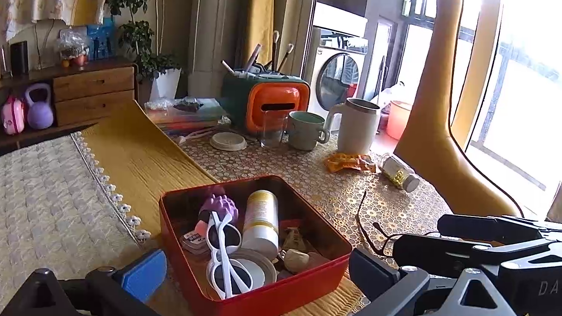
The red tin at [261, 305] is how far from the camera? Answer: 25.9 cm.
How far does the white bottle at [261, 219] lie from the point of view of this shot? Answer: 35.2 cm.
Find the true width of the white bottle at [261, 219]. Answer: 4.2 cm.
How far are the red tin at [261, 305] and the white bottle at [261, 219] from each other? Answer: 11.7 cm.
